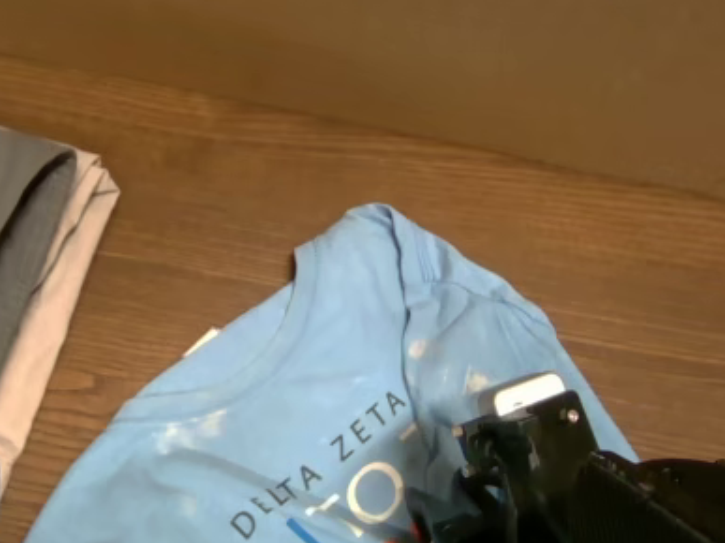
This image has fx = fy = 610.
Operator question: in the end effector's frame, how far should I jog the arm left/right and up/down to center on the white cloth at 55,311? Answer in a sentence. The sideways and vertical offset from the gripper's axis to the white cloth at 55,311 is 6.2 in to the left and 5.5 in down.
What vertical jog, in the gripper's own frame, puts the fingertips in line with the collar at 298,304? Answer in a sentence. In the gripper's frame, the vertical correction needed to align with the collar at 298,304 is 6.0 in down.
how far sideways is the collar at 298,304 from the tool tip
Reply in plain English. 0.3 in to the right to line up with the collar at 298,304.
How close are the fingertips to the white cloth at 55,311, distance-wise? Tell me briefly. Looks like 13.7 in.
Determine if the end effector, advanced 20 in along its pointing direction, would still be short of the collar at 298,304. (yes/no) no
